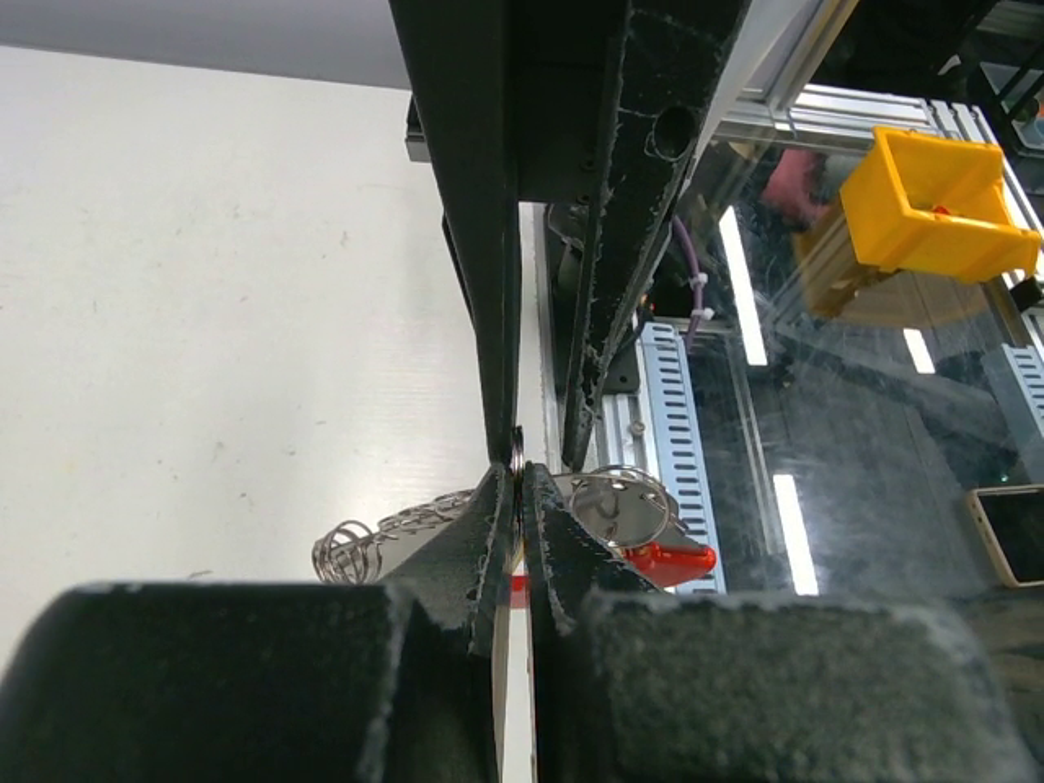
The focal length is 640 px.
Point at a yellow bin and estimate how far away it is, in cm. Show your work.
Position in the image: (915, 235)
Endpoints: (840, 194), (1008, 215)
Apparent span = √((1008 - 840)² + (215 - 194)²) = 169 px
Real span ≈ 16.4 cm
Distance from the camera = focal length · real span / apparent span = 640 · 16.4 / 169 = 62.1 cm
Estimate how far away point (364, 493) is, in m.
0.451
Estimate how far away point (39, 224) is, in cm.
50.9
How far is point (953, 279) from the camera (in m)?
0.649
